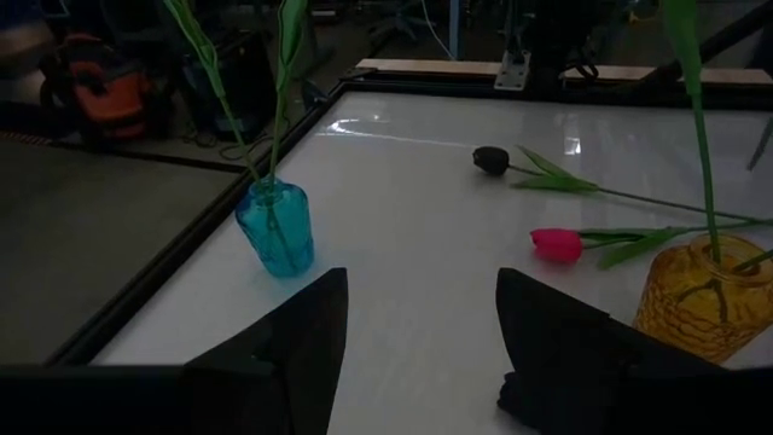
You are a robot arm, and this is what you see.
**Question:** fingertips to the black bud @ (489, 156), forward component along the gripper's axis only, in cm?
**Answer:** about 39.9 cm

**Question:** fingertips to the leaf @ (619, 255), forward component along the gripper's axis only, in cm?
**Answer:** about 25.9 cm

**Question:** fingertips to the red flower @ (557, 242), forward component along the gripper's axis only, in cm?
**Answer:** about 25.4 cm

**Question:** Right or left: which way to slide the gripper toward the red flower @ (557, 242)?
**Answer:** right

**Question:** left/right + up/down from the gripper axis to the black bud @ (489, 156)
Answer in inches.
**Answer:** right 4.6 in, then down 1.4 in

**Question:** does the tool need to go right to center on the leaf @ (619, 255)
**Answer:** yes

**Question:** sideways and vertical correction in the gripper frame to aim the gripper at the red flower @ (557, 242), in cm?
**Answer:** right 15.3 cm, then down 9.3 cm

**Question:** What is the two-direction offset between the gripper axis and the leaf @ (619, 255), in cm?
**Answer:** right 21.9 cm, then down 11.0 cm

